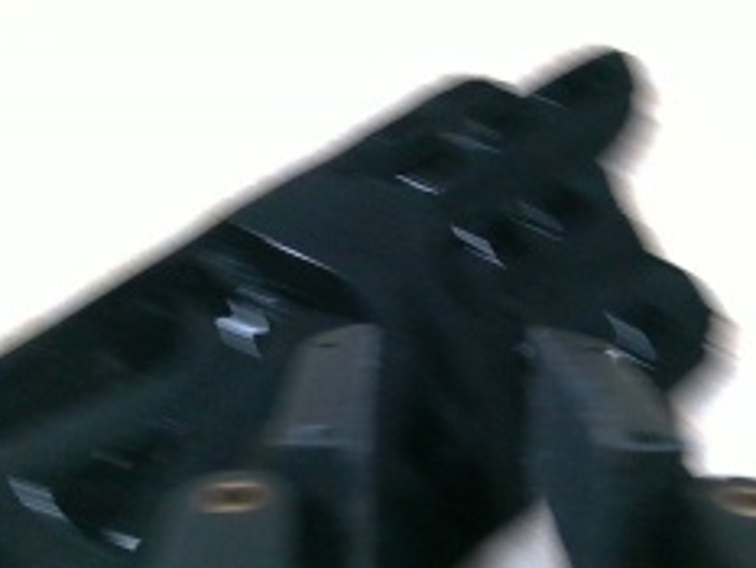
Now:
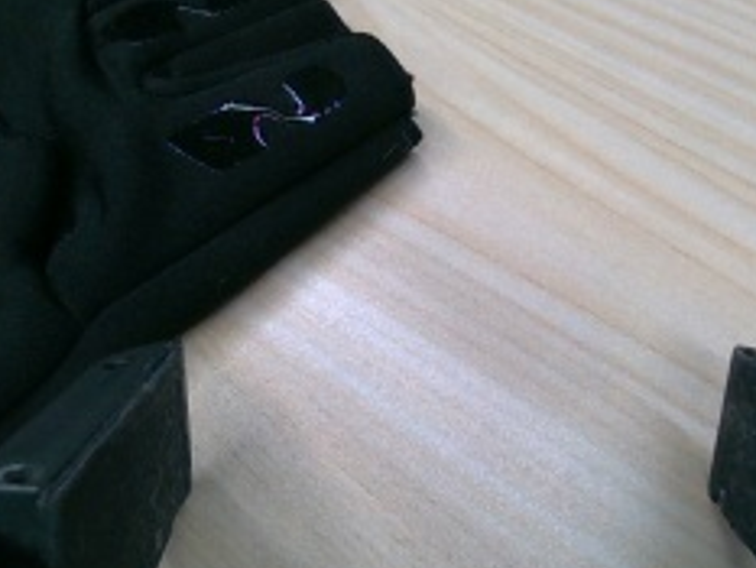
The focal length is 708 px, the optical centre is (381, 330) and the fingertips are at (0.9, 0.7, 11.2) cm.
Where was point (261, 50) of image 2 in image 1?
[596, 276]
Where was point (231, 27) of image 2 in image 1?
[571, 252]
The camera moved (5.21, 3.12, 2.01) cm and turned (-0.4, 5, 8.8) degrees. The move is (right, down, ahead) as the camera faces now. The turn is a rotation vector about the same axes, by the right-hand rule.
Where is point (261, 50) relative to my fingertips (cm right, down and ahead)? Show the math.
Same point in image 1: (596, 276)
Lens distortion: small
With the camera's turn undone = (596, 276) rotated by (0.4, -5, -8.8) degrees = (520, 245)
Disparity in x = 520 - 261 = 259 px
Pixels from centre = 520 - 381 = 139 px
Depth = (focal length · move right - pixels from centre · move ahead) / disparity = (708 · 5.21 - 139 · 2.01) / 259 = (3688.68 - 279.39) / 259 = 3409.29 / 259 = 13.2 cm
Right of the camera = (x - centre x) · depth / focal length = (261 - 381) · 13.2 / 708 = -2.2 cm
Down from the camera = (y - centre y) · depth / focal length = (50 - 330) · 13.2 / 708 = -5.2 cm
From the fingertips = (right, down, depth) - fingertips = (-2.2, -5.2, 13.2) - (0.9, 0.7, 11.2) = (-3.1, -5.9, 2.0) cm
Between the fingers? no
